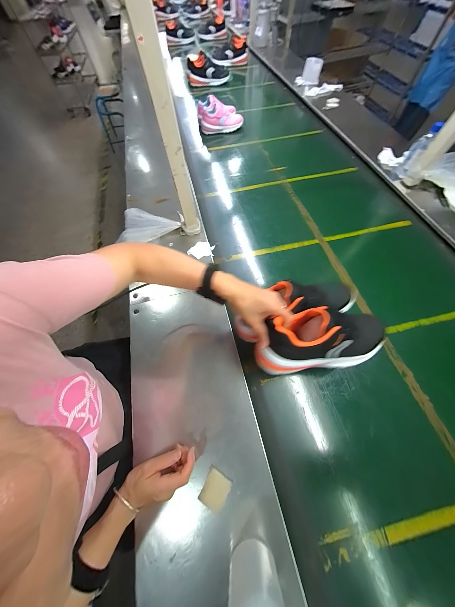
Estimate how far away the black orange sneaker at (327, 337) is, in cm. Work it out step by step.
Edges: (254, 347), (385, 333)
Real size across the line of sight ≈ 25.6 cm
Apparent size = √((385 − 254)² + (347 − 333)²) = 132 px
Focal length ≈ 190 px
Distance from the camera = focal length × real size ÷ apparent size = 190 × 25.6 ÷ 132 = 36.8 cm
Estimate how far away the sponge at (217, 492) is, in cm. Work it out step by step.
Edges: (222, 473), (207, 508)
Real size across the line of sight ≈ 7.4 cm
Apparent size = √((222 − 207)² + (508 − 473)²) = 38 px
Distance from the camera = focal length × real size ÷ apparent size = 190 × 7.4 ÷ 38 = 37.0 cm
